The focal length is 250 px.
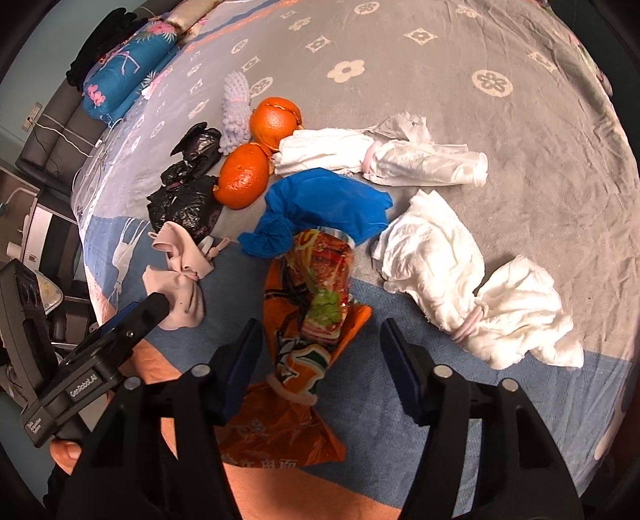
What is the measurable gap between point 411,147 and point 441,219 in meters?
0.055

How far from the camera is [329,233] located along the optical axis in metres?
0.120

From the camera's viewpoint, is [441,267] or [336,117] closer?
[441,267]

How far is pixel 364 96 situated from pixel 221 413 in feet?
0.879

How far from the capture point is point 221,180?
0.628ft

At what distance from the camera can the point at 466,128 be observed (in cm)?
15.8

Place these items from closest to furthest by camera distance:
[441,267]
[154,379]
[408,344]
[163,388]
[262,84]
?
[163,388] → [408,344] → [441,267] → [154,379] → [262,84]

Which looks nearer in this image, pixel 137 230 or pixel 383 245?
pixel 383 245

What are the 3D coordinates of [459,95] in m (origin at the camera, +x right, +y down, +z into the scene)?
(0.131, -0.155, 0.166)

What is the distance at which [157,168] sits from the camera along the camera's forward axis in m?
0.334

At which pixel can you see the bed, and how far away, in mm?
(150, 173), 340 mm

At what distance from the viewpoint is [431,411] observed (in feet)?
0.197

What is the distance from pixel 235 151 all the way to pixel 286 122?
53 mm

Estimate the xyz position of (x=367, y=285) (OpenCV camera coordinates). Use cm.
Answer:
(2.9, 1.7, 15.2)

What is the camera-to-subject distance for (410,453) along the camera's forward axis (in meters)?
0.108

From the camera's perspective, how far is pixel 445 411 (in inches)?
2.13

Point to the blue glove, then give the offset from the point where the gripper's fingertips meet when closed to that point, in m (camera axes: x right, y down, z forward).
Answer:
(328, 208), offset (0.003, -0.063, -0.003)

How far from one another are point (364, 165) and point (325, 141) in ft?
0.110

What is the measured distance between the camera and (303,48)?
10.91 inches

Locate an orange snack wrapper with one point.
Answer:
[308, 320]
